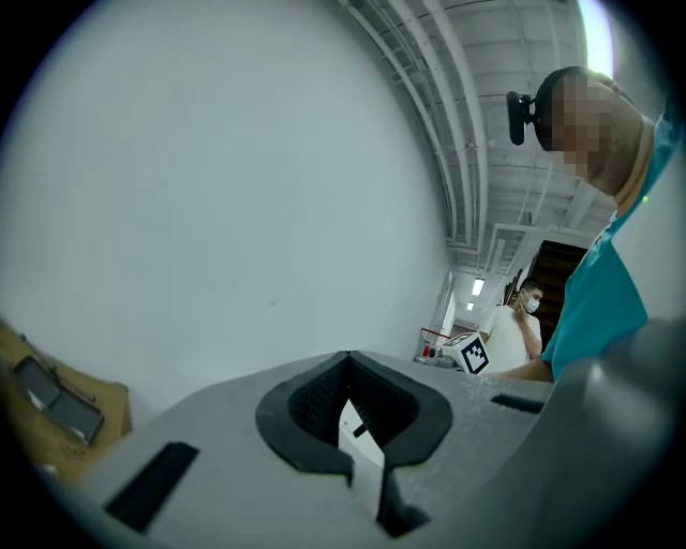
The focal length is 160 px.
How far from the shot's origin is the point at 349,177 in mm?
640

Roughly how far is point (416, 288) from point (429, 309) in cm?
88.1

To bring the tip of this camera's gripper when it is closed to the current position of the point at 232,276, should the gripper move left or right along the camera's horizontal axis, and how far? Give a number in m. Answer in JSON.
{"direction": "left", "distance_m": 0.322}

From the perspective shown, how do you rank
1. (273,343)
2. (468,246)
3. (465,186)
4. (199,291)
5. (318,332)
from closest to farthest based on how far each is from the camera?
(199,291), (273,343), (318,332), (465,186), (468,246)

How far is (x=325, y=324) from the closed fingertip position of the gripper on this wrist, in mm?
624

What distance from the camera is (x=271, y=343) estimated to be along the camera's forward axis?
1.723ft

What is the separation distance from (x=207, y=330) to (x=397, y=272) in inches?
42.57

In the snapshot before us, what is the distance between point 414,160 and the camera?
1035 millimetres

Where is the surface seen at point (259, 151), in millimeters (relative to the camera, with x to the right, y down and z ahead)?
(-242, -353, 376)

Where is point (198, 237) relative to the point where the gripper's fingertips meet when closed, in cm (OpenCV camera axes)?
(-37.4, -14.2, 21.6)

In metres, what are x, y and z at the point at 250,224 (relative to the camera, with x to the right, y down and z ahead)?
(-0.265, -0.137, 0.416)

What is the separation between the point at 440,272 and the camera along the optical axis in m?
2.153

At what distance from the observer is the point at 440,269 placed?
2116 millimetres

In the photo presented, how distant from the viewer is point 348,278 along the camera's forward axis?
2.492 ft

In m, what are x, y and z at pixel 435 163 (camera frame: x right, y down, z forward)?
(0.974, -1.149, 1.377)

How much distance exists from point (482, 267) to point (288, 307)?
11.547 ft

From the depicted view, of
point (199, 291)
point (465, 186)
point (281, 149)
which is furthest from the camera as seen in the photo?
point (465, 186)

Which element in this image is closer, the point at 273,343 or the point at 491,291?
the point at 273,343

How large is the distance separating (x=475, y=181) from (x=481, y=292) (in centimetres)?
351.3

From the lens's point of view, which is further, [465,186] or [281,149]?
[465,186]

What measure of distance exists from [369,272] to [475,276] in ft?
10.985

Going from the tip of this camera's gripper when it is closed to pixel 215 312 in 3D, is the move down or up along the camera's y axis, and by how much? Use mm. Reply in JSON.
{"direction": "down", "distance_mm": 61}

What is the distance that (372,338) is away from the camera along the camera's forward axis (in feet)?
3.411

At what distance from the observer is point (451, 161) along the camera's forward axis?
132.1cm

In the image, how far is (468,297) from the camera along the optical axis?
4.020m

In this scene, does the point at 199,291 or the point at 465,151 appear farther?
the point at 465,151

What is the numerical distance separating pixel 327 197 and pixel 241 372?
0.707 meters
